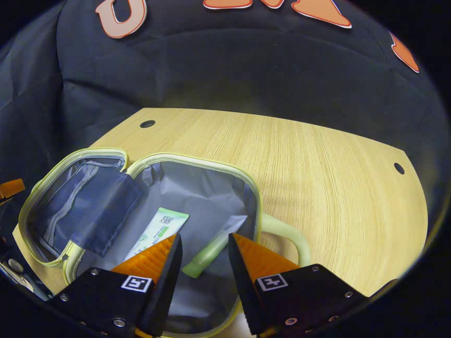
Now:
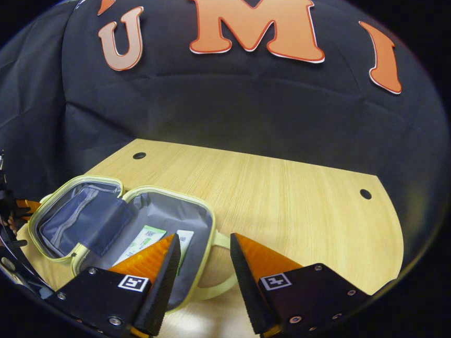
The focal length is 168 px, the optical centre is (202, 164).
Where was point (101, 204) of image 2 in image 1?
[100, 183]
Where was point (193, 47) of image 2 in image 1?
[207, 3]
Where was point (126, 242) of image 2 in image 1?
[134, 234]
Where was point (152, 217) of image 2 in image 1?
[168, 196]
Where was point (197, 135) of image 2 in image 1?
[215, 98]
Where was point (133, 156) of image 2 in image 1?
[140, 125]
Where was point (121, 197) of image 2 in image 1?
[125, 171]
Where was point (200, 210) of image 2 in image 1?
[234, 181]
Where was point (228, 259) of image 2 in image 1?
[274, 247]
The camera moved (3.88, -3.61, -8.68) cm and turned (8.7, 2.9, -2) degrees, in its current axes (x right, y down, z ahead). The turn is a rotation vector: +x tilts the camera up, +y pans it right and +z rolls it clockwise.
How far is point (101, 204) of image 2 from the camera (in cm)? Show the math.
In image 1: (100, 183)
Lens distortion: too large to triangulate
Depth by eye ≈ 34.1 cm
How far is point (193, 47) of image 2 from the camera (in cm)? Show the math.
In image 1: (207, 3)
Lens distortion: too large to triangulate
Depth by eye ≈ 36.7 cm
